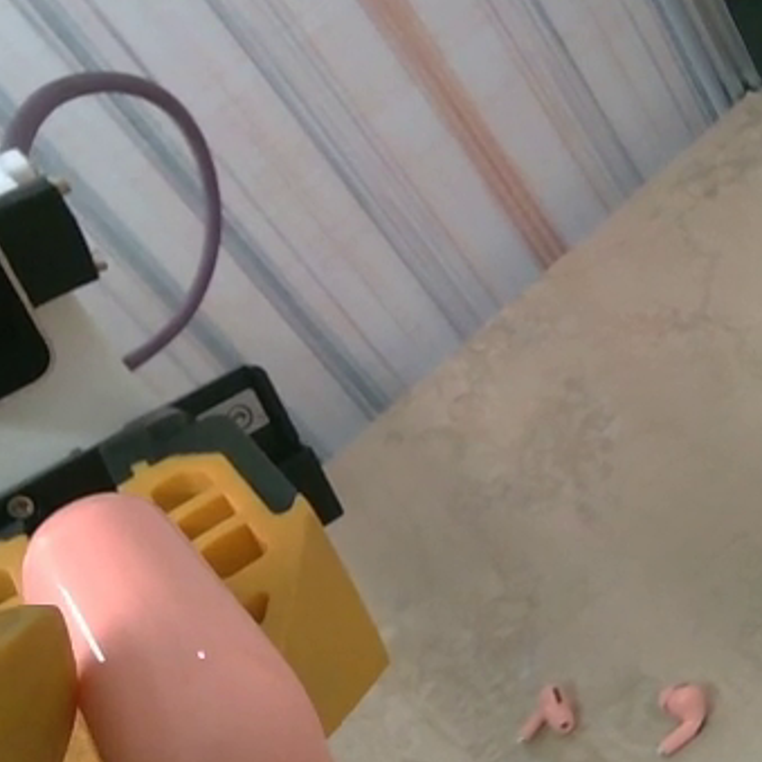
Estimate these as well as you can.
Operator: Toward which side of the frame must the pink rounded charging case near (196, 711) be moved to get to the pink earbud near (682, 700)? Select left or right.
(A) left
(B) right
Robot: B
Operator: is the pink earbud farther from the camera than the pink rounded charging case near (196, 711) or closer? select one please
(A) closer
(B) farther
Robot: B
